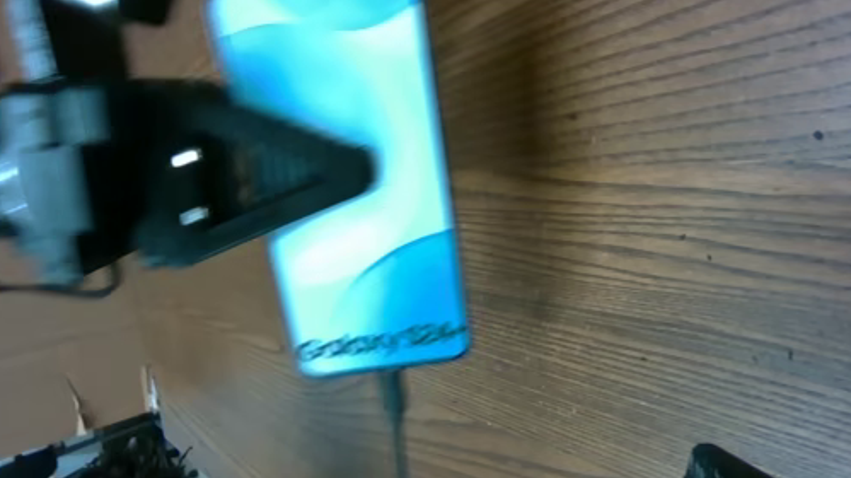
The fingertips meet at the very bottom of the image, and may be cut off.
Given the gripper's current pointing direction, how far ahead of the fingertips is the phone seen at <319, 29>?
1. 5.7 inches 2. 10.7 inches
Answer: 1.
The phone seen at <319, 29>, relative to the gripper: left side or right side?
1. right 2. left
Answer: 2.
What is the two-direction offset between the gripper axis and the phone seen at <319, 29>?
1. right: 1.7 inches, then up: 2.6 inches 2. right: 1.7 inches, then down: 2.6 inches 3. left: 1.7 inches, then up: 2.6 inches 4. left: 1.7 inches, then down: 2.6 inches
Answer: 3.
